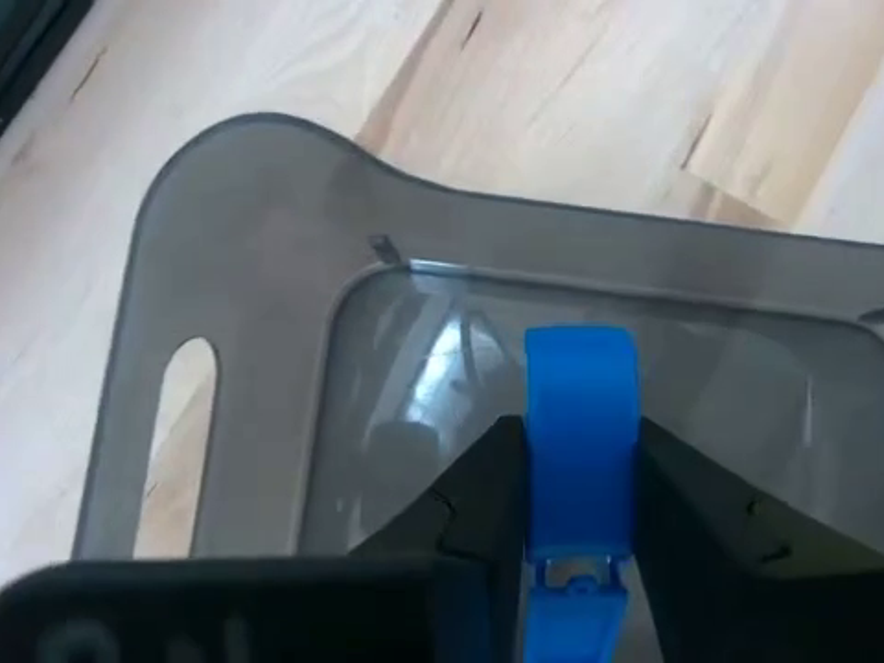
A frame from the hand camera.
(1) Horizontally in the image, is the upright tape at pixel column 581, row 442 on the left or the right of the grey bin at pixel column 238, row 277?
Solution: Right.
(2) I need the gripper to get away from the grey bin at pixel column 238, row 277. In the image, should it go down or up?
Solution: Down.
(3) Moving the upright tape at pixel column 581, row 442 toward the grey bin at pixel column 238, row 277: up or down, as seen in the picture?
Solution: Up.
